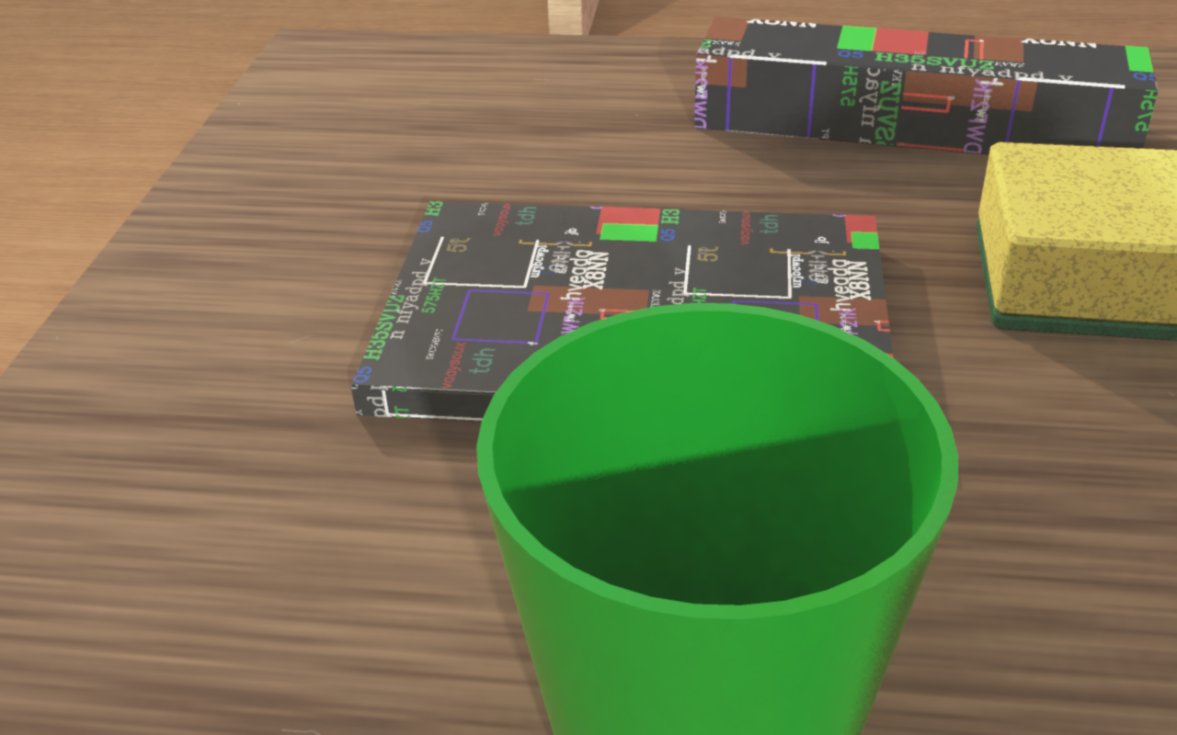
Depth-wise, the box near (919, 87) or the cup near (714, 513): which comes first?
The nearer to the camera, of the box near (919, 87) and the cup near (714, 513), is the cup.

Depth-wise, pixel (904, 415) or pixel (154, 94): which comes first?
The nearer to the camera, of pixel (904, 415) and pixel (154, 94), is pixel (904, 415).

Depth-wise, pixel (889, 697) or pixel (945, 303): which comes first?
The nearer to the camera, of pixel (889, 697) and pixel (945, 303), is pixel (889, 697).

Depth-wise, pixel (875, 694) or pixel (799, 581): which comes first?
The nearer to the camera, of pixel (875, 694) and pixel (799, 581), is pixel (875, 694).

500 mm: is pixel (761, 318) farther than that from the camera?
no

